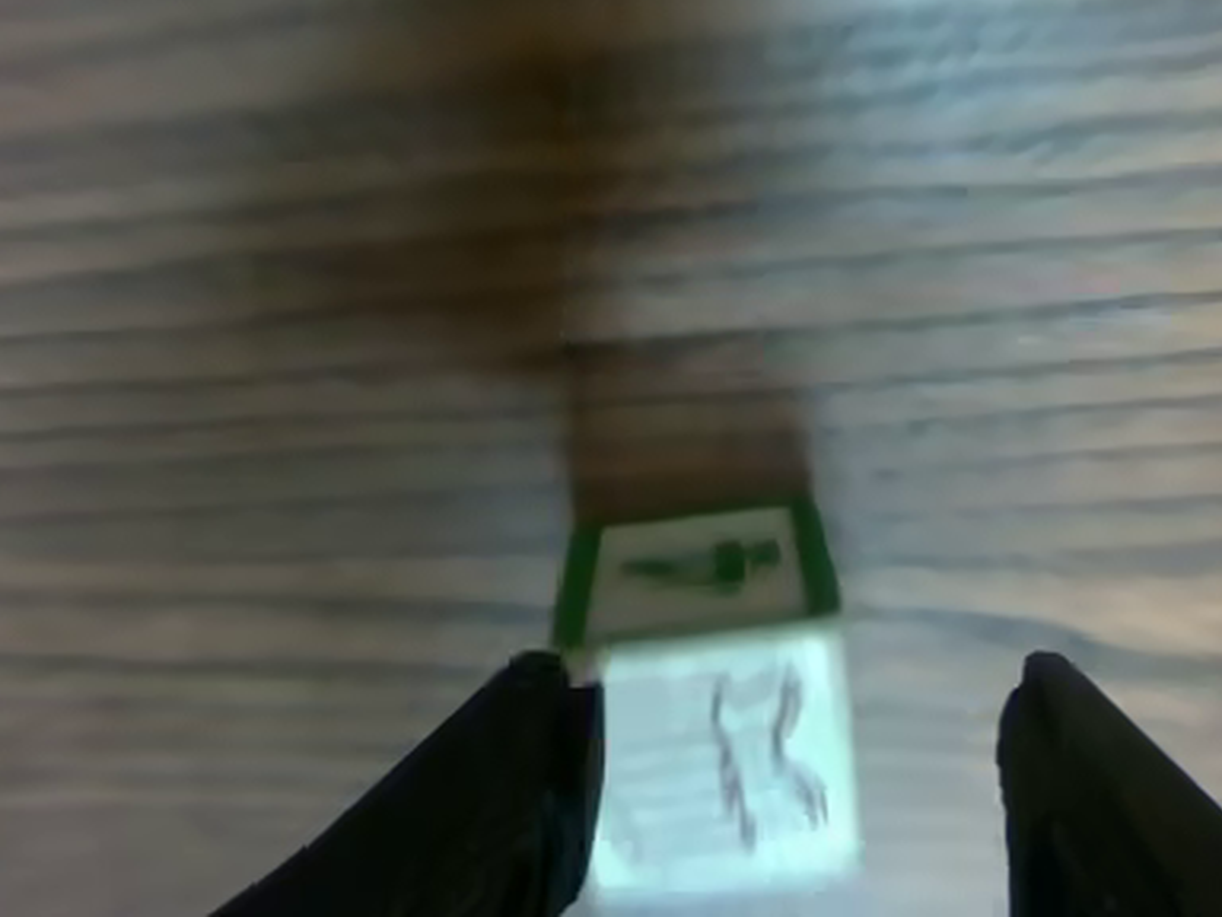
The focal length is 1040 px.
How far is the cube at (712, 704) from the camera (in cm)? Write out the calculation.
Real size ~ 2.3 cm
Opposite edges: (606, 718), (846, 688)
Size in the image = sqrt((846 - 606)**2 + (718 - 688)**2) = 242 px
Distance = focal length * real size / size in the image = 1040 * 2.3 / 242 = 9.9 cm
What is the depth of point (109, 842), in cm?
13.6
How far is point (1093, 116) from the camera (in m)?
0.12
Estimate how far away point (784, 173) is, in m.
0.12
